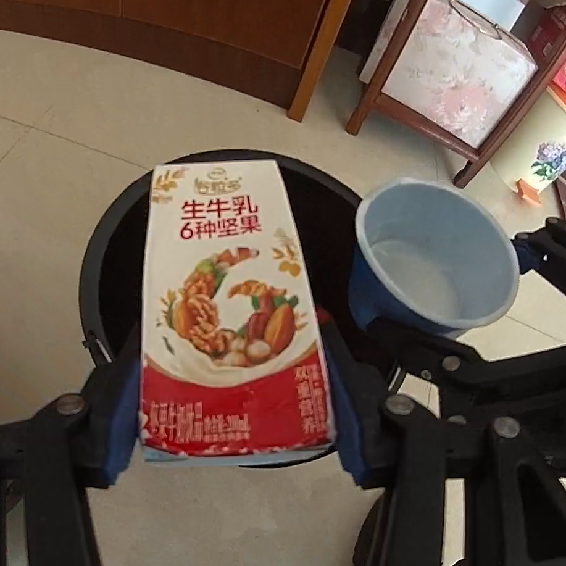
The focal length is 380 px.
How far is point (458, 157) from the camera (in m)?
0.792
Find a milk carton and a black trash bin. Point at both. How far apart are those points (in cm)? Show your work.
Milk carton: at (228, 310), depth ≈ 10.5 cm
Black trash bin: at (114, 236), depth ≈ 25.5 cm
Difference across the image ≈ 8.4 cm
Depth difference = 25.5 − 10.5 = 15.0 cm
Straight-line distance = √(difference across the image² + depth difference²) = √(8.4² + 15.0²) = 17.2 cm
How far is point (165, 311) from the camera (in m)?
0.105
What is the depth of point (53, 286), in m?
0.464
